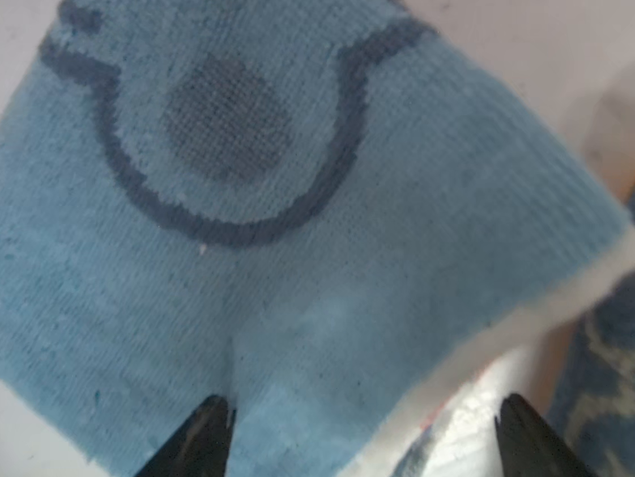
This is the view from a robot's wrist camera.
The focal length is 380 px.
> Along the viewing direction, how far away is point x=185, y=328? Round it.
That's 4 inches.
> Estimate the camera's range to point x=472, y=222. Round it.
The depth is 3 inches.
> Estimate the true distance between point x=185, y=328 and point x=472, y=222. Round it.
Looks like 3 inches.
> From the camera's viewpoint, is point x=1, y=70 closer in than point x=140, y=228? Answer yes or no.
No.
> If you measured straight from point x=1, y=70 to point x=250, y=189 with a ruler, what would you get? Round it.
~4 inches
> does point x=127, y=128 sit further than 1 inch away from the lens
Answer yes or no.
Yes.
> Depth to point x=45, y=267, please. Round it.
4 inches from the camera.
